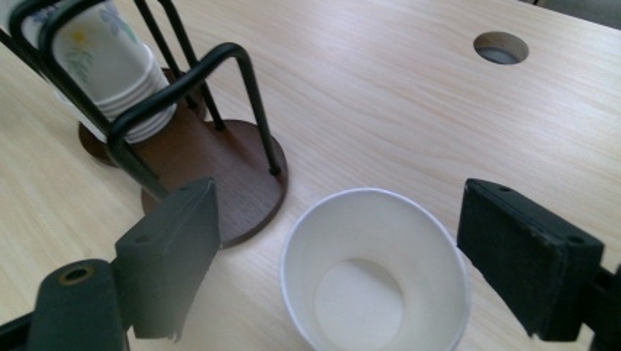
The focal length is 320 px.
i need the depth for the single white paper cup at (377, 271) about 7.9 inches
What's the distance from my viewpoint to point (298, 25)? about 13.2 inches
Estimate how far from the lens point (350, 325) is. about 7.3 inches
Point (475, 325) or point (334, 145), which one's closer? point (475, 325)
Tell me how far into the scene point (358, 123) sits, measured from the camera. about 10.3 inches
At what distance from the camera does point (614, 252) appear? about 7.7 inches
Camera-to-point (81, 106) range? about 6.6 inches
